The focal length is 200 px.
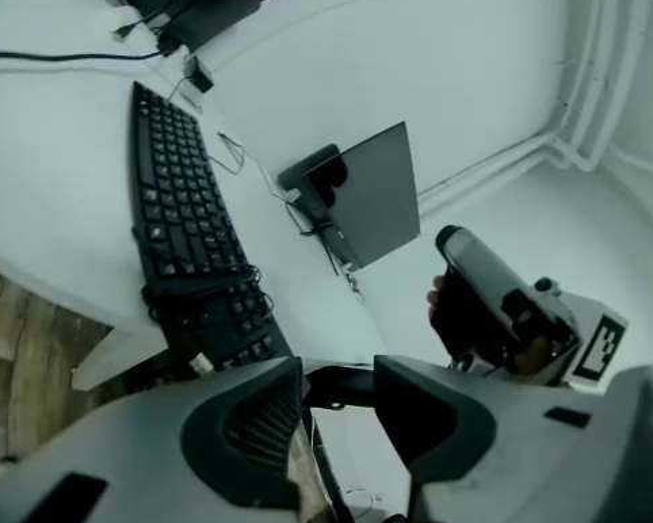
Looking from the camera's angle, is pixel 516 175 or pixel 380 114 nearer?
pixel 380 114

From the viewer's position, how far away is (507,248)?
41.90 inches

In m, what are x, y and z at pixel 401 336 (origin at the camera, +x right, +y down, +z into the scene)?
(0.477, 0.487, 1.221)

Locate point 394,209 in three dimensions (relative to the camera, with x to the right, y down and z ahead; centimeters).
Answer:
(28.8, -22.0, 81.4)

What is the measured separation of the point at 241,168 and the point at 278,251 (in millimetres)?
238

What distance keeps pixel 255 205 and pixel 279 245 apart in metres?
0.112

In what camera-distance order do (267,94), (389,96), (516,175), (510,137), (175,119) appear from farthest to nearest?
(516,175) → (510,137) → (389,96) → (267,94) → (175,119)

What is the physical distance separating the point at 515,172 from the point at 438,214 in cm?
77.1

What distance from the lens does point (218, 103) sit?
1.633ft

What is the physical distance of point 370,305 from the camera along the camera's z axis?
139.4 cm

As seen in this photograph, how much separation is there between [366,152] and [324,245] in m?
0.510

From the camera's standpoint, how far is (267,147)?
2.183 feet

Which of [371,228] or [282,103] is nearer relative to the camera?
[282,103]

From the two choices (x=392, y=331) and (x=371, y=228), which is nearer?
(x=371, y=228)

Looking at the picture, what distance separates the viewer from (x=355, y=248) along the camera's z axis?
97.1 centimetres

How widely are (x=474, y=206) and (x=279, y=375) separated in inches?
65.93

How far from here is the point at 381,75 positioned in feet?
1.841

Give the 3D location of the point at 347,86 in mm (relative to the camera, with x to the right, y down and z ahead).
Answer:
(67, -611, 571)

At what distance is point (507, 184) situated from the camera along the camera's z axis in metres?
1.181

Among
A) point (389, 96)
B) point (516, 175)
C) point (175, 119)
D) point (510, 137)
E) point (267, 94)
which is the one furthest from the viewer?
point (516, 175)

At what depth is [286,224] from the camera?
61.6cm

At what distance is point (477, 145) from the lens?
0.931 metres

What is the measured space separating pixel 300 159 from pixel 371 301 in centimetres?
103.9
